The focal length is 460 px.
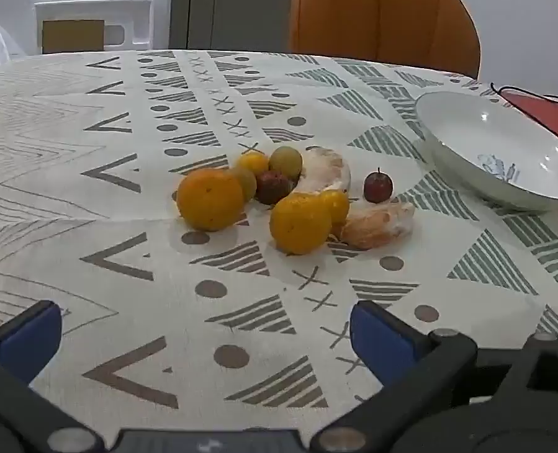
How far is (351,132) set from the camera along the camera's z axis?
43.7 cm

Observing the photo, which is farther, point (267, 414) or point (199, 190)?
point (199, 190)

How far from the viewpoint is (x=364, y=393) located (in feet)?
0.730

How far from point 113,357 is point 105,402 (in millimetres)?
26

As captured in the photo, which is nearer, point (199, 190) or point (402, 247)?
point (199, 190)

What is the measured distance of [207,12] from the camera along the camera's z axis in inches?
64.56

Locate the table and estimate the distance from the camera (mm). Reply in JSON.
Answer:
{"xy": [15, 179], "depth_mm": 300}

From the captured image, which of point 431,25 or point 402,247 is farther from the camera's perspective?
point 431,25

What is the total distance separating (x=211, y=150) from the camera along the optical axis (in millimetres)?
369

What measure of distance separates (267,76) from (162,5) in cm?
130.4

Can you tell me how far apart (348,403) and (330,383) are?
1.4 cm

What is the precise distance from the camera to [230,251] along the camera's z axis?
0.292 meters

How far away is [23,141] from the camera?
34.7cm

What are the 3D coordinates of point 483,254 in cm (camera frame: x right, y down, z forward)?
(15.8, 2.3, 33.0)

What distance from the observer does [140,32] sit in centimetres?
160.1

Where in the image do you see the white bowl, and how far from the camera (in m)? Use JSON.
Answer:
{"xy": [502, 161], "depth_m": 0.457}

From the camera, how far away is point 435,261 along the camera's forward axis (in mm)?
317

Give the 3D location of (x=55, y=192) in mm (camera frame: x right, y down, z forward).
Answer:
(-156, -23, 297)

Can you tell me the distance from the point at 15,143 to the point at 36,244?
5.43 inches
